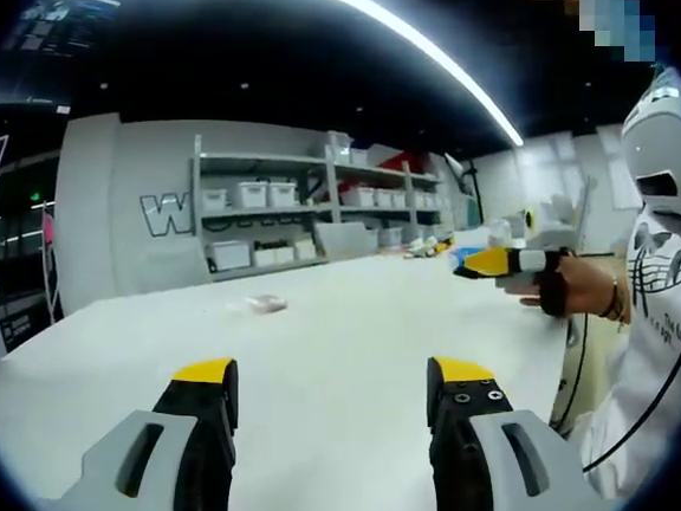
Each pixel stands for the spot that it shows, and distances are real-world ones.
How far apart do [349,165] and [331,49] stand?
1464 millimetres

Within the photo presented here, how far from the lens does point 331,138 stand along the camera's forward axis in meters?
2.918

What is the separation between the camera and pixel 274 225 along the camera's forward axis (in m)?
2.856

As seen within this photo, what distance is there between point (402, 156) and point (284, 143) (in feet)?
7.193

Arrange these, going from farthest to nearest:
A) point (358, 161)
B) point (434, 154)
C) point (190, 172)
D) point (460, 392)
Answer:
point (434, 154) → point (358, 161) → point (190, 172) → point (460, 392)

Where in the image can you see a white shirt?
[657,299]

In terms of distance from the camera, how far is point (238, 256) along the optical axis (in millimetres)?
2345

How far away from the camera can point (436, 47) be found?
1679mm

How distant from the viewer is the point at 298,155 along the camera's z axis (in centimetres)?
320.5

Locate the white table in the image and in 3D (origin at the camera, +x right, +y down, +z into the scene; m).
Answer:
(338,322), at (-0.003, 0.110, 0.406)

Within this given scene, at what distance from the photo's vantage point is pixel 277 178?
2.882 meters

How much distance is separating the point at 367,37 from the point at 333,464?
3017 millimetres

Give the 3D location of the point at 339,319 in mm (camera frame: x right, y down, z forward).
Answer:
(-1, 109, 416)

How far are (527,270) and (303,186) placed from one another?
3.109 m

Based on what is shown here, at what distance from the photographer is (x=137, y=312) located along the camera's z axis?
512mm

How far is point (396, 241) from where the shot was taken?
3509 millimetres

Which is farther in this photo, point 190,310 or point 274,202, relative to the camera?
point 274,202

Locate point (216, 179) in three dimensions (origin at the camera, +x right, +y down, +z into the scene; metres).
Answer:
(-1.371, -0.850, 2.467)

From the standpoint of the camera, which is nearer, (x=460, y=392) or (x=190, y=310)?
(x=460, y=392)
